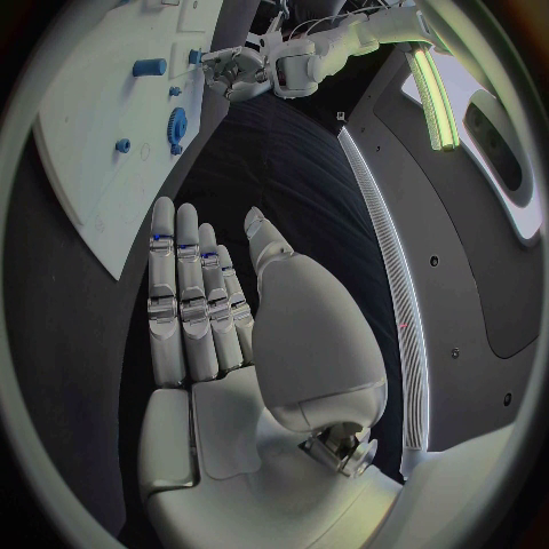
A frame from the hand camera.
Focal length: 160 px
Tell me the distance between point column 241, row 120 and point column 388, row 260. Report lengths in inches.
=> 71.1 inches
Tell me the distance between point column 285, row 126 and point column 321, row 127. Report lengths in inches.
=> 49.1 inches
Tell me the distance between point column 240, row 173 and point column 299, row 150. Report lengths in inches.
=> 33.5 inches
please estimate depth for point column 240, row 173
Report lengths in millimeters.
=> 931 millimeters
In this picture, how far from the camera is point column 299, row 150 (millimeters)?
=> 1406 millimeters
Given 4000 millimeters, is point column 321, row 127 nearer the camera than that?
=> Yes
